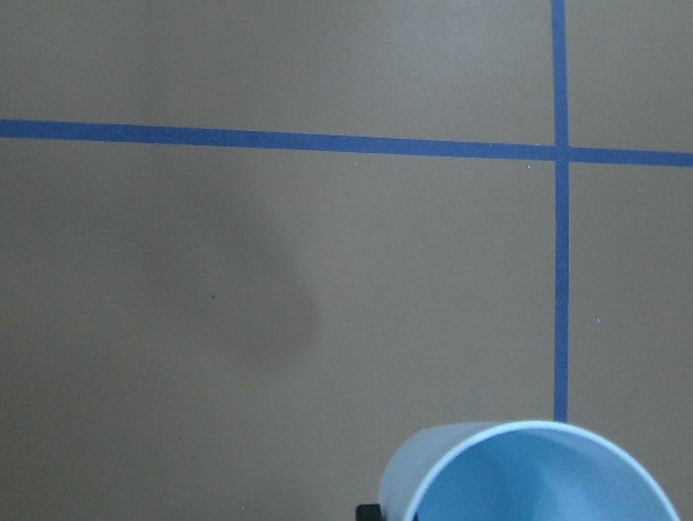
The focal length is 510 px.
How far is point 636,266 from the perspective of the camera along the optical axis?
35.2 centimetres

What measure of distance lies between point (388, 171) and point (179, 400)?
0.19m

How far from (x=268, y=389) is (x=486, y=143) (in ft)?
0.68

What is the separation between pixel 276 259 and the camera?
30.8 cm

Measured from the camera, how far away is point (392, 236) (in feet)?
1.05

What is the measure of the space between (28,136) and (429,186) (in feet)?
0.77

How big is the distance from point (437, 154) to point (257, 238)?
0.12 metres

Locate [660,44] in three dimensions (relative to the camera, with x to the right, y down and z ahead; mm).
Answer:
(220, -151, 355)

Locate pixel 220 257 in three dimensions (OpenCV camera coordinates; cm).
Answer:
(-7.5, -0.2, 30.3)

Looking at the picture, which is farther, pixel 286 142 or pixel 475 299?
pixel 475 299

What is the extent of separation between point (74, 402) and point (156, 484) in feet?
0.22

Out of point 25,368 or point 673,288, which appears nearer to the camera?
point 25,368

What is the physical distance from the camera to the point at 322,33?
0.31 metres

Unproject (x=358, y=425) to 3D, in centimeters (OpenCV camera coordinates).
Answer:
(0.7, 10.3, 31.7)

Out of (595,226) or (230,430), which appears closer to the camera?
(230,430)

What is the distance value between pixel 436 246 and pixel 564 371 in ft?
0.41

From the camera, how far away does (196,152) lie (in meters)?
0.30

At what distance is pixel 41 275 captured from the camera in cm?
28.6

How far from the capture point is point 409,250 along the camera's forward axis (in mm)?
323

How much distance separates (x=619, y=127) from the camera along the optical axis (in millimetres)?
349

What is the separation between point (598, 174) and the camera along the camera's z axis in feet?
1.14
